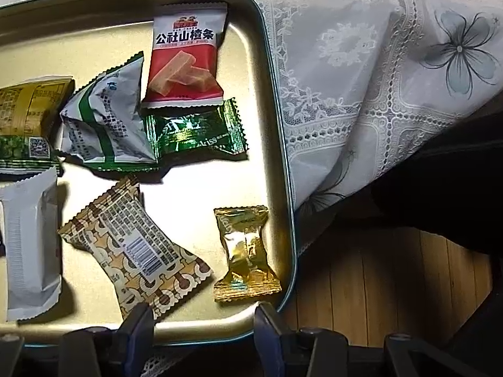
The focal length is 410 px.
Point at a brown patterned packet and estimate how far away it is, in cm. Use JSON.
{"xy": [137, 249], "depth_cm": 20.0}
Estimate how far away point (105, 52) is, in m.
0.242
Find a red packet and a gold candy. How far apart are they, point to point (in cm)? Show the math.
Red packet: pixel (186, 57), depth ≈ 22.7 cm
Gold candy: pixel (244, 253), depth ≈ 20.7 cm
Gap in the image plane ≈ 11.7 cm
Depth gap = 22.7 − 20.7 = 2.0 cm
Total distance = √(gap in the image plane² + depth gap²) = √(11.7² + 2.0²) = 11.9 cm
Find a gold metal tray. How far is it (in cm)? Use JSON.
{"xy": [266, 37], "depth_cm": 20.6}
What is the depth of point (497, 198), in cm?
19.3
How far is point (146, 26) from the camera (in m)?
0.244
